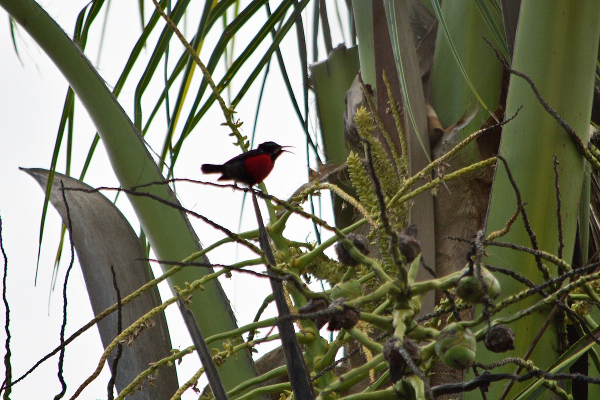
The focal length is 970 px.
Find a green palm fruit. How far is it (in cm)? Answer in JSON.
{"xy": [456, 346], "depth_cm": 118.9}
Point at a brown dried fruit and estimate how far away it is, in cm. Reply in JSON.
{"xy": [398, 357], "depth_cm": 115.4}
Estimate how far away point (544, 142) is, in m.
1.701
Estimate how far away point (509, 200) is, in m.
1.691
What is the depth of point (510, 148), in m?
1.726
